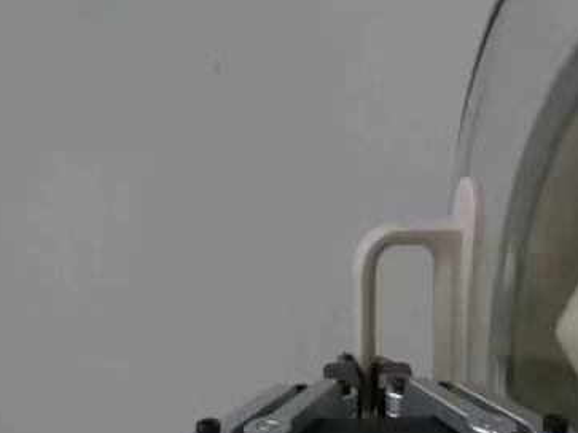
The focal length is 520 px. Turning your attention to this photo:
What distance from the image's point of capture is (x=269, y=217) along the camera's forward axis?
0.51m

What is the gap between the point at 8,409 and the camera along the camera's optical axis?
1.861 ft

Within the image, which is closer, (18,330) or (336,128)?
(336,128)

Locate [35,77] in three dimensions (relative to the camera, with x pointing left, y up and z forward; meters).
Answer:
(0.238, 0.131, 0.525)

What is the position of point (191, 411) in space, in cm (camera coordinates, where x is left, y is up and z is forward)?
(10.0, -20.2, 54.3)

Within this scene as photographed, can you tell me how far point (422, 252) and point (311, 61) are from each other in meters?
0.21

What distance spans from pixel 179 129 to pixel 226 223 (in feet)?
0.32

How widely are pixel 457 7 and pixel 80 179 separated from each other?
39.1cm

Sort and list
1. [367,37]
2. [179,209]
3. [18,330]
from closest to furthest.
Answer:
[367,37] → [179,209] → [18,330]

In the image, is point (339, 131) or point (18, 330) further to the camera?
point (18, 330)

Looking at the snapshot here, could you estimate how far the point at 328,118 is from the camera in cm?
49.5

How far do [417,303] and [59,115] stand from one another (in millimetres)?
390

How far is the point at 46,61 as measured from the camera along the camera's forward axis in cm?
52.2

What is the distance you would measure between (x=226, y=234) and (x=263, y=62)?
16.5 cm

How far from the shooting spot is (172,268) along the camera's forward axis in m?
0.53

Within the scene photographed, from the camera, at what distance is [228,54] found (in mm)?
496

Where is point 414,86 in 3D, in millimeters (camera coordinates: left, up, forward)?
(-117, 120, 482)

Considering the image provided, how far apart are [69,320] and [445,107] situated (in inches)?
16.83

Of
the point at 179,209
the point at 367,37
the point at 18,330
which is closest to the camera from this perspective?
the point at 367,37

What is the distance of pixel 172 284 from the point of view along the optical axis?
52.8 centimetres

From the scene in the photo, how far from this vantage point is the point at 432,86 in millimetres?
480

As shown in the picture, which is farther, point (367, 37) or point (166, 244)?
point (166, 244)

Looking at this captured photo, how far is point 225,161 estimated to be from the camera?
1.669 feet
